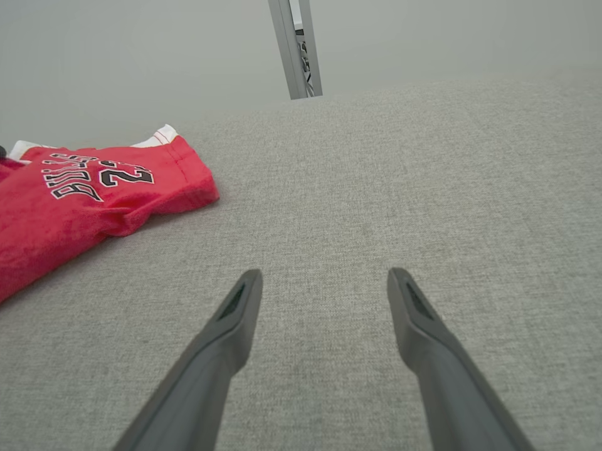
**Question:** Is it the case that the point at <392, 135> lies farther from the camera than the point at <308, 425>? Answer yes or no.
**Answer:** yes

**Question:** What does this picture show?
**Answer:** A gripper's two dark fingers are open above a grey fabric-like surface, with a red piece of clothing lying off to the left.

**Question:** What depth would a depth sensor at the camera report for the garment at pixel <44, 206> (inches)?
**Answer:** 6.9

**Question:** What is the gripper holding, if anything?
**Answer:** Nothing, it's empty.

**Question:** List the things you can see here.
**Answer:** A red garment with white trim and lettering, a grey surface, a metal post, a pale wall and two gripper fingers.

